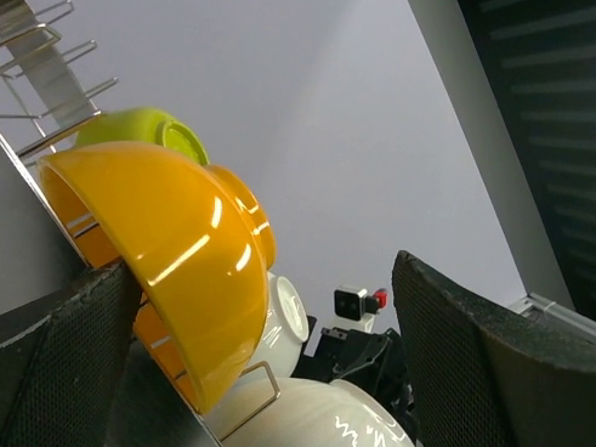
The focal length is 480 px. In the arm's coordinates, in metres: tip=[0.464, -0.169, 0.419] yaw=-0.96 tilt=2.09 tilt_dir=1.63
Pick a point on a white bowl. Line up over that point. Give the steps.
White bowl: at (327, 437)
Where the gripper would land: (184, 333)
Error right in the image ≈ 0.060 m
Error up in the image ≈ 0.047 m (measured in the arm's xy plane; from this camera angle, the point appears below the landing spot)
Image right, in the arm's axes = (cos(yaw), sin(yaw)) = (cos(-0.96), sin(-0.96)) = (0.574, -0.819)
Image up, in the arm's axes = (-sin(yaw), cos(yaw)) = (0.819, 0.574)
Move = error right · image right + error up · image up = 0.060 · (0.574, -0.819) + 0.047 · (0.819, 0.574) = (0.073, -0.022) m
Goal = tip + move = (0.464, -0.169) + (0.073, -0.022) = (0.537, -0.191) m
Length of the move = √(0.073² + (-0.022)²) = 0.076 m
Lined up before moving (within 0.02 m)? 0.076 ≥ 0.02, so no
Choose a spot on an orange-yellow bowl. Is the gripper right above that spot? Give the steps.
Orange-yellow bowl: at (189, 230)
Where the gripper would land: (184, 333)
Error right in the image ≈ -0.027 m
Error up in the image ≈ 0.003 m
Image right, in the arm's axes = (cos(yaw), sin(yaw)) = (cos(-0.96), sin(-0.96)) = (0.574, -0.819)
Image up, in the arm's axes = (-sin(yaw), cos(yaw)) = (0.819, 0.574)
Move = error right · image right + error up · image up = -0.027 · (0.574, -0.819) + 0.003 · (0.819, 0.574) = (-0.013, 0.024) m
Goal = tip + move = (0.464, -0.169) + (-0.013, 0.024) = (0.451, -0.145) m
Length of the move = √((-0.013)² + 0.024²) = 0.027 m
Lined up (within 0.02 m)? 0.027 ≥ 0.02, so no
